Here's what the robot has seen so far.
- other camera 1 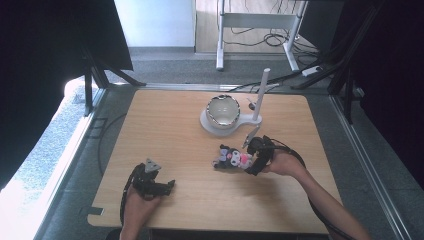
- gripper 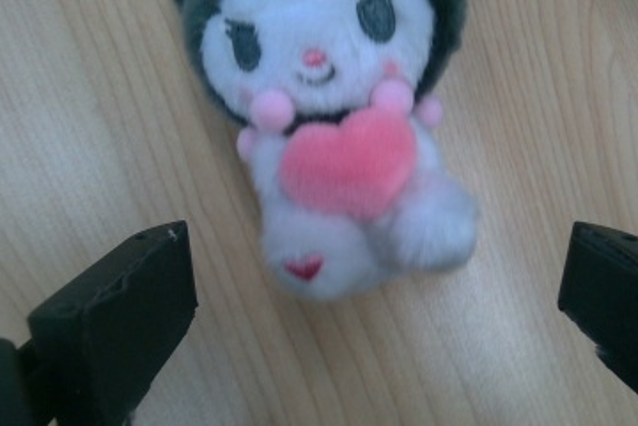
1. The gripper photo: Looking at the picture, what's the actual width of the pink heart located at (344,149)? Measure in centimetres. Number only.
2.1
